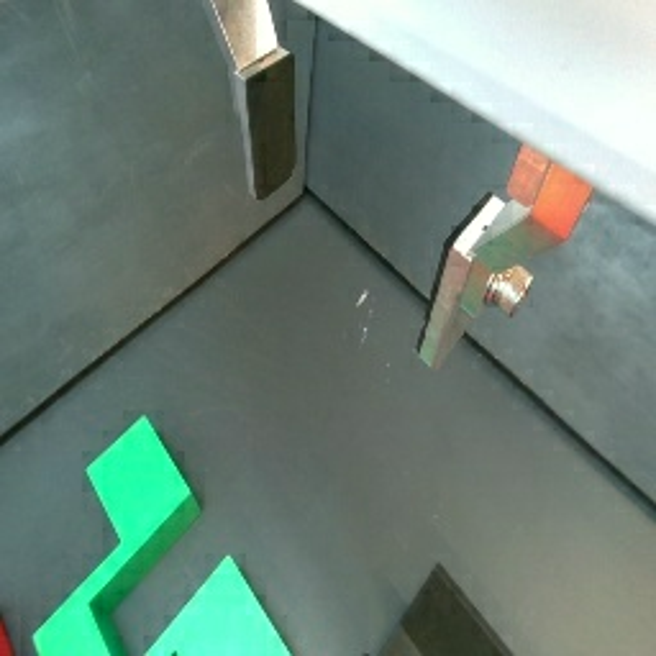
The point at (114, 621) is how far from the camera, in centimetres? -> 25.4 cm or so.
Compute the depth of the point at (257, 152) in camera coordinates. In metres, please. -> Roughly 0.164 m.
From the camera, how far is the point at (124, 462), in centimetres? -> The camera is 27.2 cm from the point at (124, 462).
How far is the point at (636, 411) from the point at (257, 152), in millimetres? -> Around 303 mm.
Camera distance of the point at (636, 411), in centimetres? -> I'd estimate 29.0 cm.
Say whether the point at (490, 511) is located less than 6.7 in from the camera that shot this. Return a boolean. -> False
